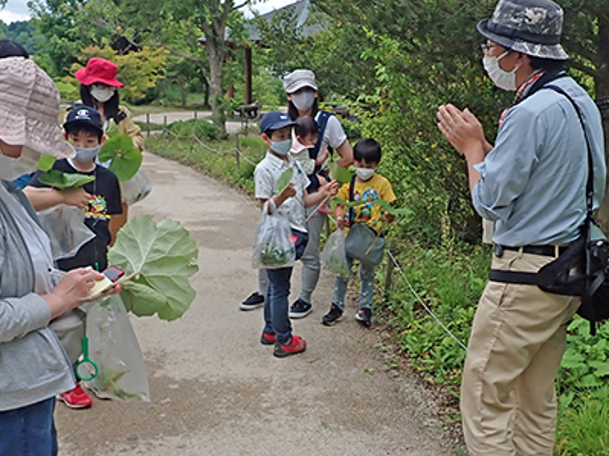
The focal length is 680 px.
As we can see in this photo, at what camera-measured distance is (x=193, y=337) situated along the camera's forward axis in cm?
522

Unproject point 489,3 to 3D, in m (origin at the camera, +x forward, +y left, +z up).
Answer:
(4.32, -1.21, 1.47)

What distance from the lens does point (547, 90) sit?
238cm

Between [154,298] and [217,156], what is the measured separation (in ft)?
42.8

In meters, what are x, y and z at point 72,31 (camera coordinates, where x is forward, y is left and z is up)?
(30.19, 10.18, 8.68)

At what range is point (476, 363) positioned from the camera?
100 inches

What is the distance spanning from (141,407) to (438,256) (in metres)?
3.28

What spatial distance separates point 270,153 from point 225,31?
1814 centimetres

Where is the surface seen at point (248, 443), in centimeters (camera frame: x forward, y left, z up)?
(368, 30, -115)

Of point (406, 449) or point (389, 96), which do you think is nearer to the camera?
point (406, 449)

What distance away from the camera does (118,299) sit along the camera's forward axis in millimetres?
2529

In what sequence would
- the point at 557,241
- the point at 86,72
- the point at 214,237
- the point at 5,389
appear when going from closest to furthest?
the point at 5,389 → the point at 557,241 → the point at 86,72 → the point at 214,237

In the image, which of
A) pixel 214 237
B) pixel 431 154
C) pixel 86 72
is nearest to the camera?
pixel 86 72

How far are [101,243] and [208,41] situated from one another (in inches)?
740

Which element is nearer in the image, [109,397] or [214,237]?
[109,397]

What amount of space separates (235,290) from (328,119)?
2.04 m

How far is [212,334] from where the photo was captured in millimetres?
5264

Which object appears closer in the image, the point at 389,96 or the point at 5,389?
the point at 5,389

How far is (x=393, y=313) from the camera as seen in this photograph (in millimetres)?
5574

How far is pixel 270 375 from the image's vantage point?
4514 millimetres

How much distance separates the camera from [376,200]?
16.6ft

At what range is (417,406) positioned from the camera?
408cm

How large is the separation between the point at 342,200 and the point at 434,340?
1220mm
